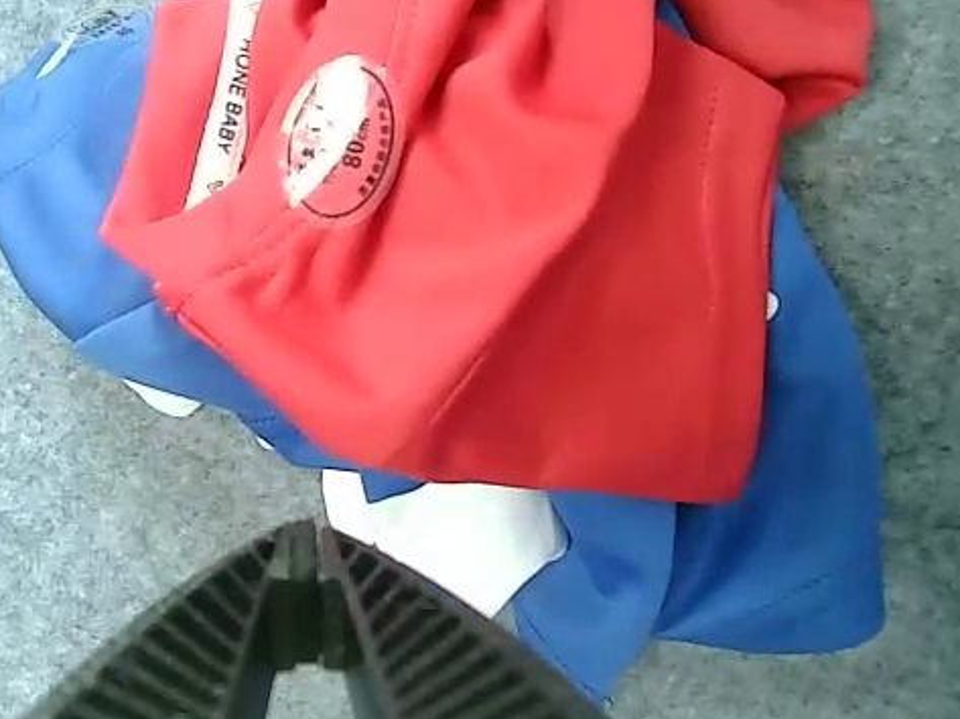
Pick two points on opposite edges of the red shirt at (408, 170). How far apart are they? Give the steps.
Real size ≈ 15.1 cm
Edges: (133, 147), (768, 201)
Size in pixels = √((768 - 133)² + (201 - 147)²) = 637 px
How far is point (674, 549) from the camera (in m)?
0.24
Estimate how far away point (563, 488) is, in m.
0.21
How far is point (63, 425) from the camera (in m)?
0.31
